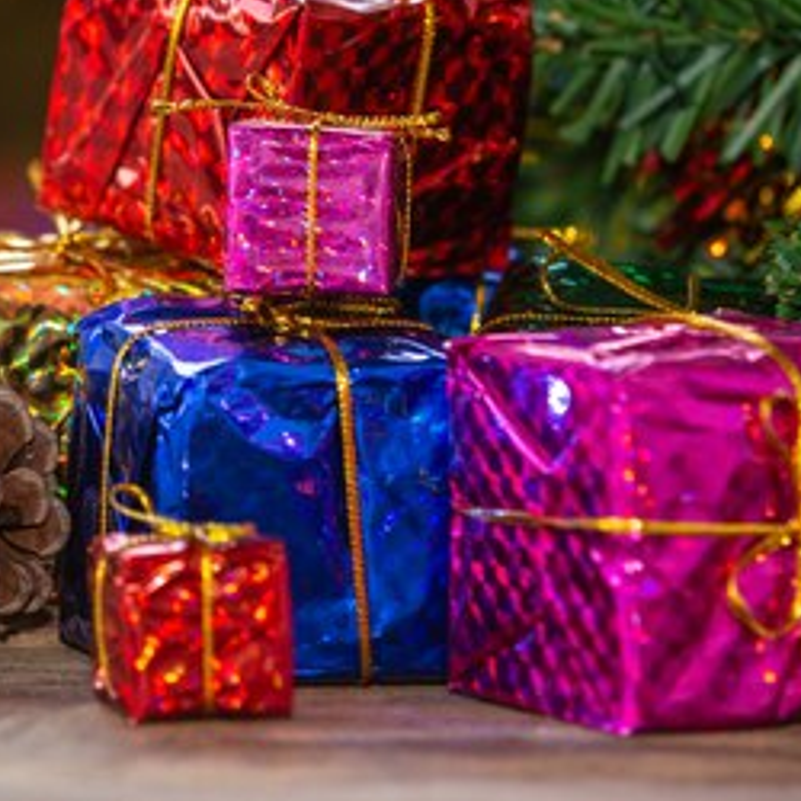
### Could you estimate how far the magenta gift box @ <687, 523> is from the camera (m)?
roughly 0.608 meters

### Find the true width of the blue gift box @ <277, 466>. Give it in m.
roughly 0.063 meters

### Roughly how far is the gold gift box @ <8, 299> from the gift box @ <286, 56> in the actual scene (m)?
roughly 0.063 meters

